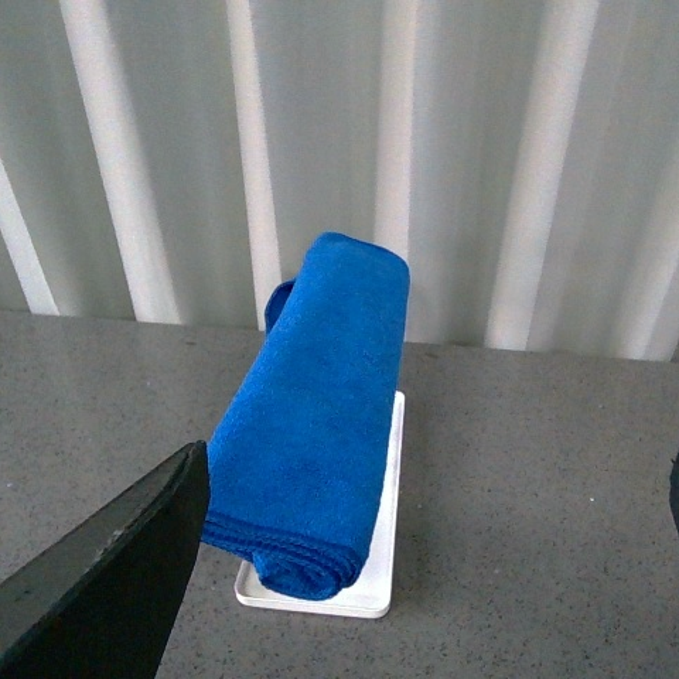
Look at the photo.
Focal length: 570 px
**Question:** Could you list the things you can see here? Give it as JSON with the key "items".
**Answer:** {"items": ["rolled blue towel", "white tray-like object", "pale curtain-like backdrop", "speckled grey surface", "dark gripper fingers"]}

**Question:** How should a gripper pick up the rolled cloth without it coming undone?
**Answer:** Grip it gently around the middle of the roll and lift slowly so the layers stay together.

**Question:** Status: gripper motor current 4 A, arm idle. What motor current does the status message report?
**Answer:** 4 A

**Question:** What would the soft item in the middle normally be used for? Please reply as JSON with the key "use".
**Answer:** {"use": "drying or wiping things"}

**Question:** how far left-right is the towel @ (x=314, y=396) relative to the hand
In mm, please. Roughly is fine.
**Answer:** 50 left

